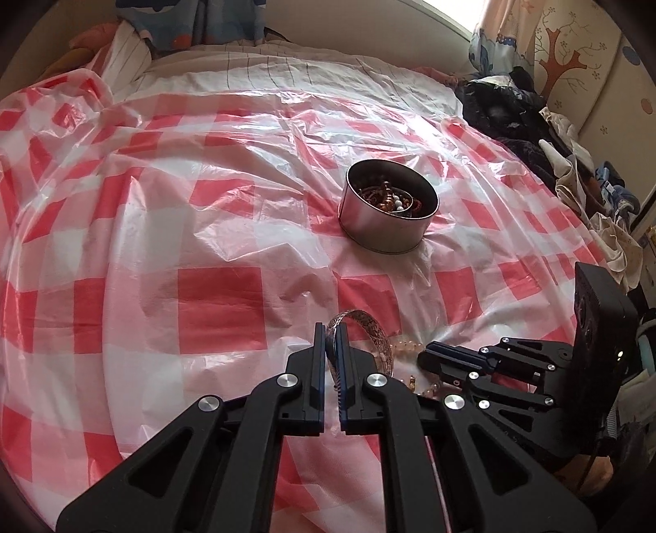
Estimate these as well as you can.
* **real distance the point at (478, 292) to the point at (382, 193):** 15cm.
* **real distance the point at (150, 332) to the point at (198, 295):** 4cm.
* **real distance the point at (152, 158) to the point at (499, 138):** 90cm.
